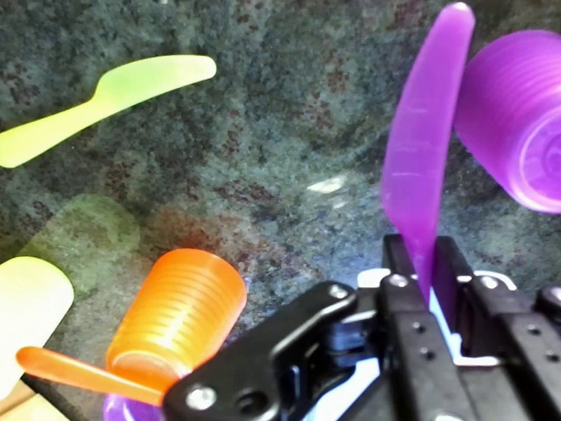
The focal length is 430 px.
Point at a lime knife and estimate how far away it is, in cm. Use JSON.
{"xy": [150, 76], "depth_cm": 25.8}
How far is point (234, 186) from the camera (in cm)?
29.2
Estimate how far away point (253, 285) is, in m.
0.334
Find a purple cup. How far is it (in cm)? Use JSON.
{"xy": [550, 126], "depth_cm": 16.7}
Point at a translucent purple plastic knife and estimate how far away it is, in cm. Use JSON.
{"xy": [422, 118], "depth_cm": 14.8}
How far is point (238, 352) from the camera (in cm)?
9.4
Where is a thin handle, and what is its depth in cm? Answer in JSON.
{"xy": [44, 363], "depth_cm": 25.7}
